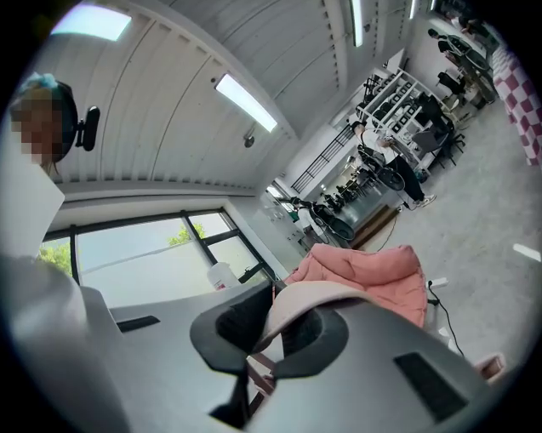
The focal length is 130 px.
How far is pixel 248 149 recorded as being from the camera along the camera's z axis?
251.8 cm

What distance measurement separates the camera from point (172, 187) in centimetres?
180.1

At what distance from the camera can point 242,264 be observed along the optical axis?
7.328 feet

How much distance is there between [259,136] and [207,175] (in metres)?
1.314

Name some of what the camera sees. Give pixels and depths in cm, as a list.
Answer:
- seat (373, 275): 63.0 cm

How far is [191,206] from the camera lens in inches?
86.91

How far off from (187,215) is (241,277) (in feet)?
4.796

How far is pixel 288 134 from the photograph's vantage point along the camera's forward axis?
2881 mm

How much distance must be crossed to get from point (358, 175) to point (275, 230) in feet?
13.009

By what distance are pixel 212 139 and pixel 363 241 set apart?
3.372m

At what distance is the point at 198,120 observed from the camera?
1.424 metres

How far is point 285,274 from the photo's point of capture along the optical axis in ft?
7.847

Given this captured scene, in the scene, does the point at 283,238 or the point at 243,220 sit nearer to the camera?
the point at 283,238

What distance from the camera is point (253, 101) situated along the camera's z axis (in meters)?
1.373

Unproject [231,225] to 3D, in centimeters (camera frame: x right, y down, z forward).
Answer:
(-88.6, 18.7, 279.2)

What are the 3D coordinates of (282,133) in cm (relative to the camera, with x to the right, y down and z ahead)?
(27.9, -198.9, 281.2)

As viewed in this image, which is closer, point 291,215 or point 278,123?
point 278,123

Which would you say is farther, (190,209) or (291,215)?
(291,215)
